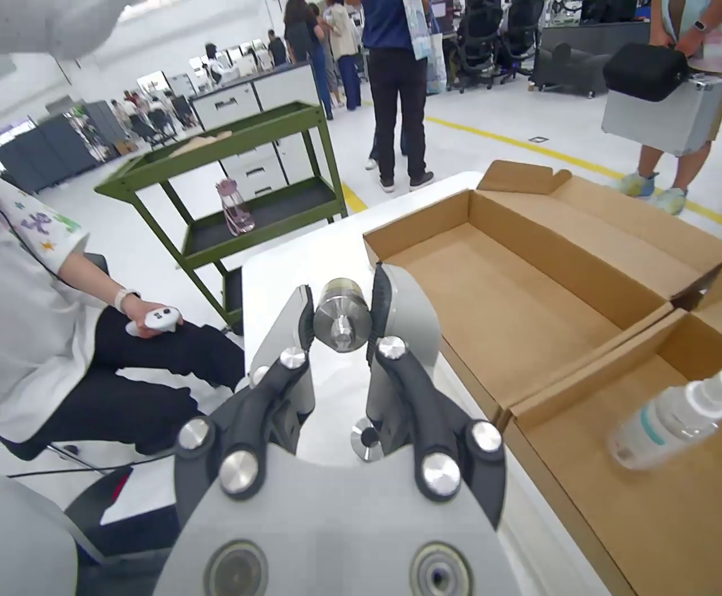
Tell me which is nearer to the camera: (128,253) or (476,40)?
(128,253)

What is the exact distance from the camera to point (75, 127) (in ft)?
13.500

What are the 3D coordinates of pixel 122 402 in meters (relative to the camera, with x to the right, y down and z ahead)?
(-0.504, 0.255, 0.562)

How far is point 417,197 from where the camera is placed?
0.616 m

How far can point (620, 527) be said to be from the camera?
7.32 inches

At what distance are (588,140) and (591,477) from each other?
2.480 metres

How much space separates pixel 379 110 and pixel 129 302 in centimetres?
164.8

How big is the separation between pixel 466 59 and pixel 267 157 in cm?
317.2

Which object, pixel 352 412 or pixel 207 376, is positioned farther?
pixel 207 376

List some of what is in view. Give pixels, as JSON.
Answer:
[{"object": "short silver metal cylinder", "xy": [338, 324]}]

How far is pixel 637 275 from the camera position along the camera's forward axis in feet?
0.879

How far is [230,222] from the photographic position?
3.544ft

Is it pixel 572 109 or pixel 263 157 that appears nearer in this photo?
pixel 263 157

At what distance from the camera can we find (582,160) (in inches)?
64.28

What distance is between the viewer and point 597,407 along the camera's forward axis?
25.0cm

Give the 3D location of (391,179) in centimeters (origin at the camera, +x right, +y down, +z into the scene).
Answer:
(26.6, -75.2, 190.1)

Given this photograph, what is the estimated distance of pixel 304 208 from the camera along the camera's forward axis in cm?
108.1

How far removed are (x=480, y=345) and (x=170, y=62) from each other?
21.693ft
